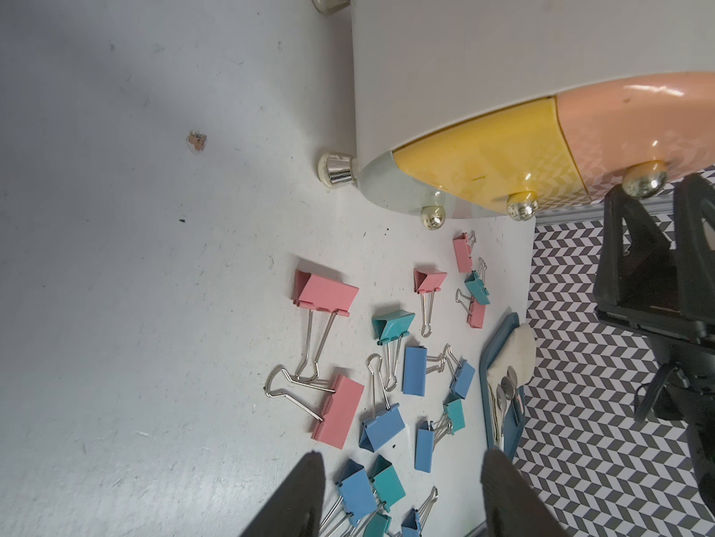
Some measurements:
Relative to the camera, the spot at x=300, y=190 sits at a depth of 0.24 m.
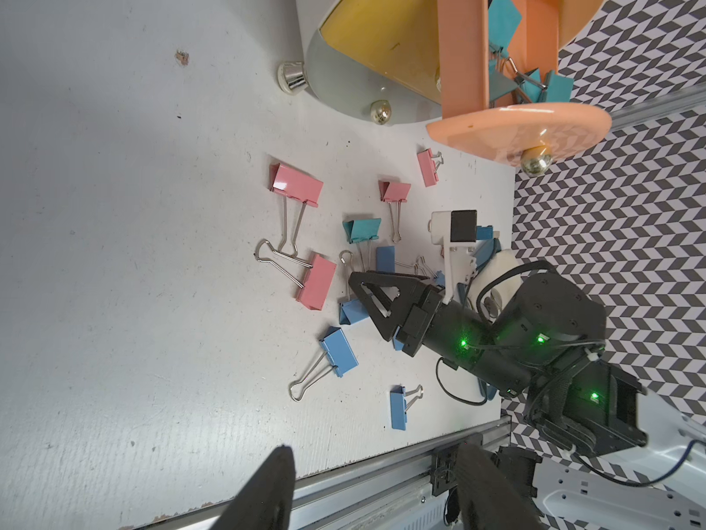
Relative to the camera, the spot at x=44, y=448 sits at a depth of 0.18 m.
